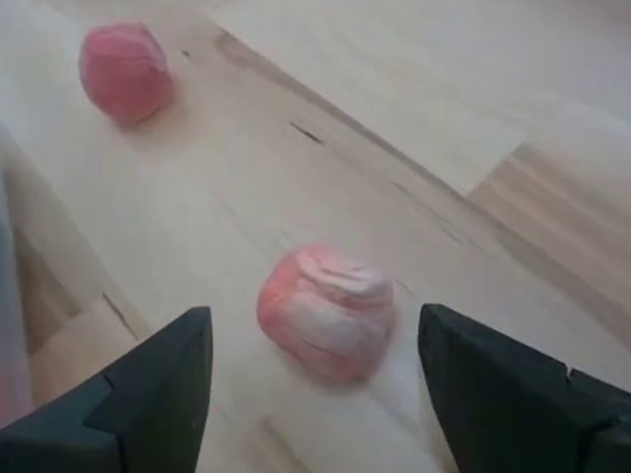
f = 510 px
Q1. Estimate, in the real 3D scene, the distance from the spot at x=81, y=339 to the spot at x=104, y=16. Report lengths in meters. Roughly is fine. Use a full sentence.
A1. The spot at x=104, y=16 lies at a distance from the spot at x=81, y=339 of about 0.14m.

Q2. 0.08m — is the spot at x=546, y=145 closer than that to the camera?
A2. no

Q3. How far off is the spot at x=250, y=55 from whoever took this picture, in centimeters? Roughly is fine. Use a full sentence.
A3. The range from the camera to the spot at x=250, y=55 is 18cm.

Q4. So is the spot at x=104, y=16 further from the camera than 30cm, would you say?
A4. no

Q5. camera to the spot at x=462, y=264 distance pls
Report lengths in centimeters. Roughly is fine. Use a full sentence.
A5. From the viewpoint of this photo, the spot at x=462, y=264 is 13cm away.

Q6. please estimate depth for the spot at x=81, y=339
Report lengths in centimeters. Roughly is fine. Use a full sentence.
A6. The spot at x=81, y=339 appears at a camera distance of 15cm.

